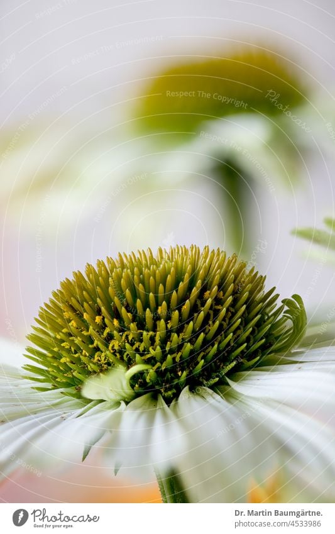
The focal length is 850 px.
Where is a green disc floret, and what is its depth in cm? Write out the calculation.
Pixel: (162, 322)
Edges: (28, 338), (302, 307)
Apparent size = sqrt((302 - 28)**2 + (338 - 307)**2) = 276 px
Real size ~ 3.4 cm
Depth = focal length * real size / apparent size = 850 * 3.4 / 276 = 10.5 cm
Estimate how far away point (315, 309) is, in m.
0.12
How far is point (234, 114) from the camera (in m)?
0.12
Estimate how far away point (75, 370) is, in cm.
10.6
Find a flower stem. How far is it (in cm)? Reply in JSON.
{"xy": [171, 488], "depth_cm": 11.1}
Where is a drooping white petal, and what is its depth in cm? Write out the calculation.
Pixel: (220, 448)
Edges: (203, 387), (237, 500)
Apparent size = sqrt((237 - 203)**2 + (500 - 387)**2) = 118 px
Real size ~ 1.5 cm
Depth = focal length * real size / apparent size = 850 * 1.5 / 118 = 10.8 cm
